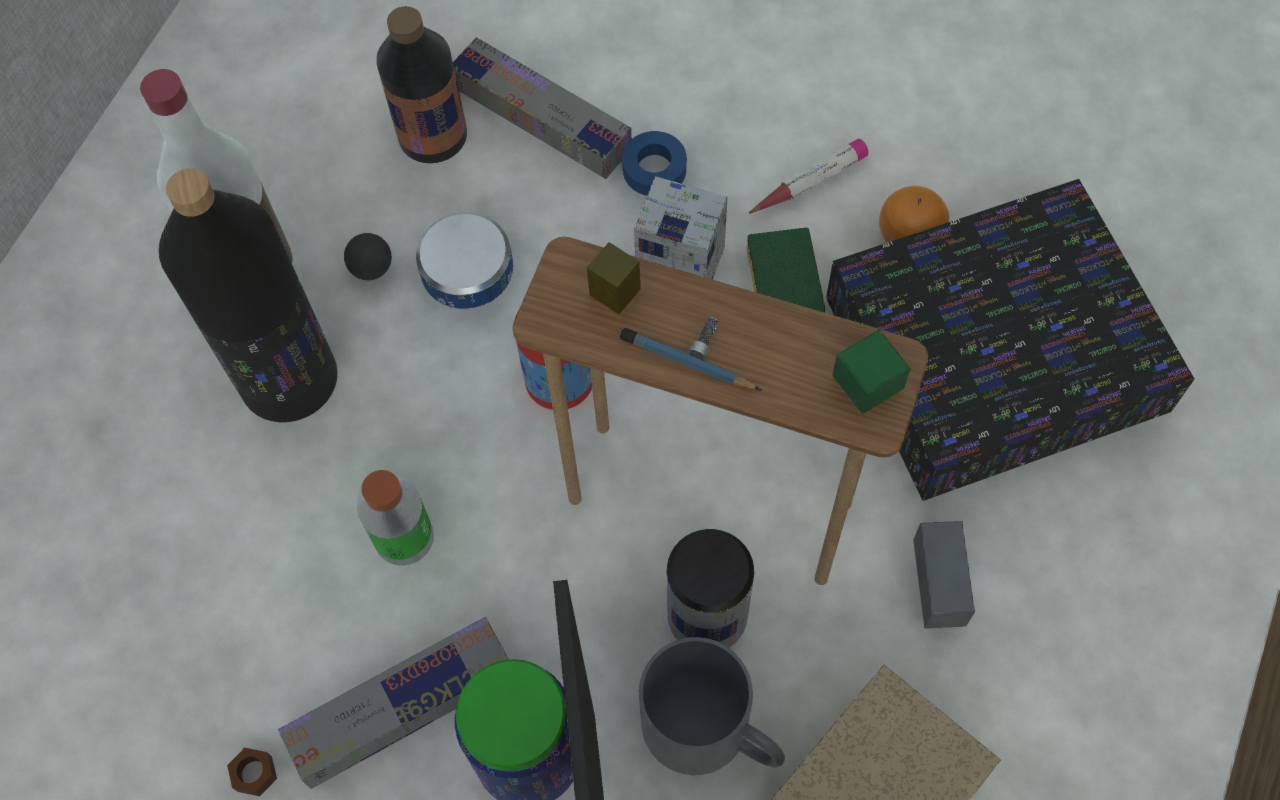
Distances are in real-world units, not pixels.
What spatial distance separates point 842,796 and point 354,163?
0.743 meters

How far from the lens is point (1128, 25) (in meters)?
1.504

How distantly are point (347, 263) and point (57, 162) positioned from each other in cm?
31.1

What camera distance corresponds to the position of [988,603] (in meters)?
1.262

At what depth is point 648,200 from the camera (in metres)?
1.328

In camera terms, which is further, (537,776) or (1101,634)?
(1101,634)

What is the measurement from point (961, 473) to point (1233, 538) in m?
0.236

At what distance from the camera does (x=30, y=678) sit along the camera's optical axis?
1.252 meters

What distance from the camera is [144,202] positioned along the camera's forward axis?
4.731ft

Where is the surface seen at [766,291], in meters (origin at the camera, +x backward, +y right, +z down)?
(-1.361, 0.112, -0.096)

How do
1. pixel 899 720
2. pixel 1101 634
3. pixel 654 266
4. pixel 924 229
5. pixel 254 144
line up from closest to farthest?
pixel 654 266 < pixel 899 720 < pixel 1101 634 < pixel 924 229 < pixel 254 144

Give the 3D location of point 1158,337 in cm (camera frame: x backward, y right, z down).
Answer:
(-128.5, 43.4, -5.2)

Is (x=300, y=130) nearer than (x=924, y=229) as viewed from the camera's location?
No

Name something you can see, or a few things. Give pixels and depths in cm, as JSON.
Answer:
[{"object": "nut", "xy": [240, 765], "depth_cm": 120.8}, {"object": "pencil", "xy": [685, 359], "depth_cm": 101.7}]

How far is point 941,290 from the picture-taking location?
130.8cm

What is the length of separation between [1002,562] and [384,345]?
57.0 centimetres

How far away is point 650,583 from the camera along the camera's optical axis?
4.184 ft

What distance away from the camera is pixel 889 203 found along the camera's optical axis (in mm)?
1369
